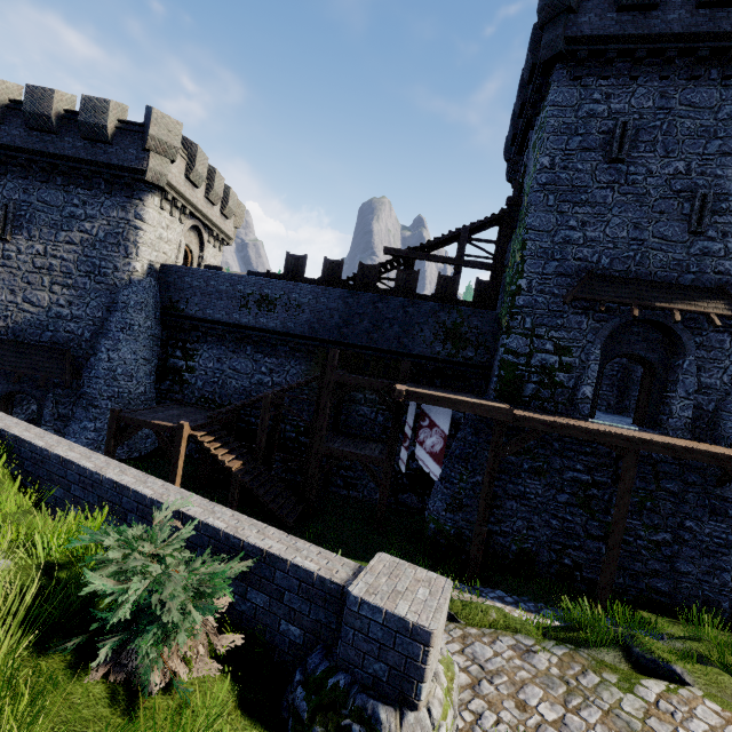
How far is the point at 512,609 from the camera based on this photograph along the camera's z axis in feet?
36.9

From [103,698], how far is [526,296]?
618 inches

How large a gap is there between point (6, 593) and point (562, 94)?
20.4 meters

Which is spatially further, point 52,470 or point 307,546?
point 52,470

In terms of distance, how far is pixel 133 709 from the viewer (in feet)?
10.1

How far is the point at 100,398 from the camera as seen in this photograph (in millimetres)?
17453

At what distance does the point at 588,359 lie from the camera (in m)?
14.2

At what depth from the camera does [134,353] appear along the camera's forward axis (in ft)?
59.0

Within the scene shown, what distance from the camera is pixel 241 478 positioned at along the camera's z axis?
46.4 feet

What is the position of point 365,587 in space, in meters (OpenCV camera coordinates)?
(-0.01, 2.49, 4.12)

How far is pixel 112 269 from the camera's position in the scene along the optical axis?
18.0m

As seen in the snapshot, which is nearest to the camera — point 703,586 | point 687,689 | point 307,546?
point 307,546

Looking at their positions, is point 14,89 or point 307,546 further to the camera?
point 14,89

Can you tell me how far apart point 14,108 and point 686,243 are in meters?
29.4

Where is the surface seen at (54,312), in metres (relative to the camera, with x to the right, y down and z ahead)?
(-15.35, -2.62, 18.03)

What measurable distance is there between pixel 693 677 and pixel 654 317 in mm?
11578

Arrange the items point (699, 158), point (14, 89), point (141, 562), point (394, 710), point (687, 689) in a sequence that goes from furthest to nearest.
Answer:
point (14, 89) > point (699, 158) > point (687, 689) > point (394, 710) > point (141, 562)

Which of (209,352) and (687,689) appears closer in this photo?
(687,689)

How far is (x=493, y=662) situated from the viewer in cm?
669

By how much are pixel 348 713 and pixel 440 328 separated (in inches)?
600

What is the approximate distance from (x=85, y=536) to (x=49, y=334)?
19.9 metres

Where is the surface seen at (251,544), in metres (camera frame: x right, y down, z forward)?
(-1.50, 2.34, 4.79)

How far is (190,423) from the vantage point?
1492 centimetres
